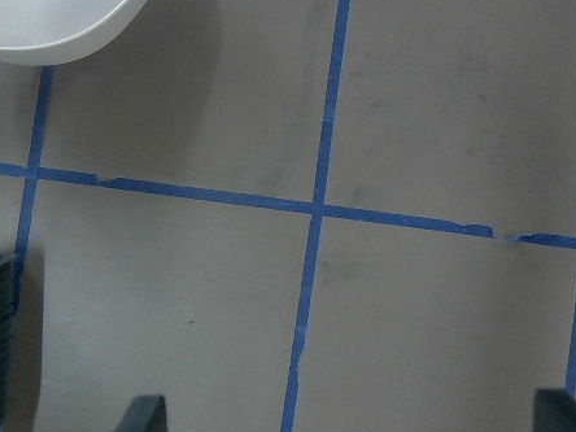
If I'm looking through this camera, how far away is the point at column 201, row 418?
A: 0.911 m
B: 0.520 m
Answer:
B
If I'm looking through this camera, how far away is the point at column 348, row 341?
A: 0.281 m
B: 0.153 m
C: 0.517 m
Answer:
C
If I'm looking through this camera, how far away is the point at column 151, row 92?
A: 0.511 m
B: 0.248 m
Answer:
A
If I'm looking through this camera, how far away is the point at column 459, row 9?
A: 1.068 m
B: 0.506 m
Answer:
B
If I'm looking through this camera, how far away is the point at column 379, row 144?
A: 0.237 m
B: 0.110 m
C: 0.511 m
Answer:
C
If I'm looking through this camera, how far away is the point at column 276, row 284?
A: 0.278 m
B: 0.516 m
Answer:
B
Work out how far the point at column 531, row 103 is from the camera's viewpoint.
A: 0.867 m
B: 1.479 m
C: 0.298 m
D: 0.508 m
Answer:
D
